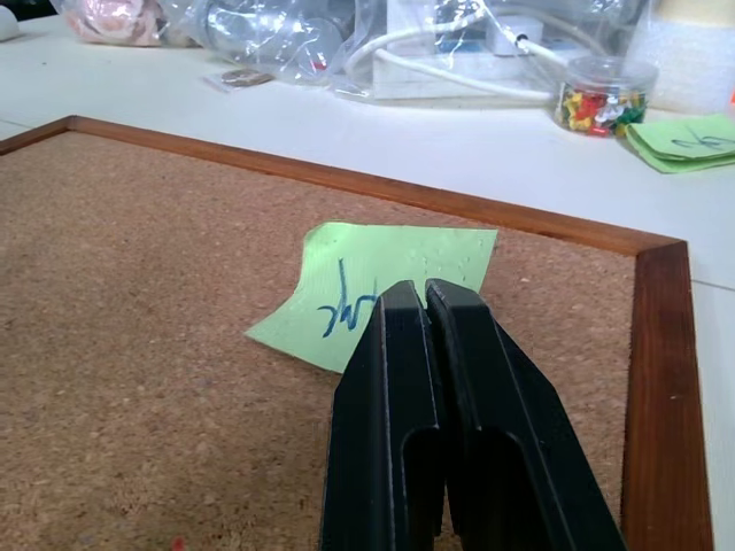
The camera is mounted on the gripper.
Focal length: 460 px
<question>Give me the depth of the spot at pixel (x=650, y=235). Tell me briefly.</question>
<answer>I'd estimate 195 mm.</answer>
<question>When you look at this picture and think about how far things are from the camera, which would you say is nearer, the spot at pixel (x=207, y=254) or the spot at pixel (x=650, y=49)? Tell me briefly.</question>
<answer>Should be the spot at pixel (x=207, y=254).</answer>
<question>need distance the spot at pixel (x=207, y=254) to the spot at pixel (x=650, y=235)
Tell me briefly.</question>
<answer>Around 192 mm.</answer>
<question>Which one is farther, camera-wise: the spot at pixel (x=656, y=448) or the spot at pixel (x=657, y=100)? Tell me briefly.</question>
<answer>The spot at pixel (x=657, y=100) is further away.</answer>
